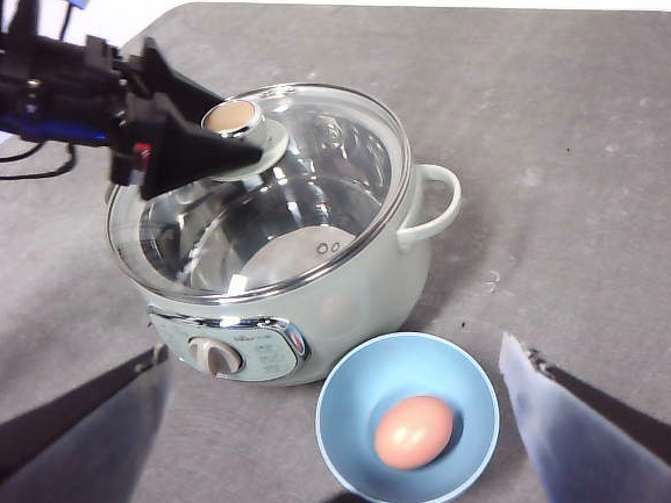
**Between the egg located at column 413, row 431 and the point at column 625, row 325, what's the distance? I need it in cm. Number only.**
19.1

**Between the point at column 514, row 123 and the plate located at column 344, row 426, what's the distance? I need it in cm. Number only.**
39.3

**Between the point at column 465, row 278 and the point at column 649, row 6, what's the distance? I need it in cm. Number only.**
48.1

**Between the point at column 614, row 189 and the point at column 23, row 481, what's the distance? I need it in cm. Number only.**
52.9

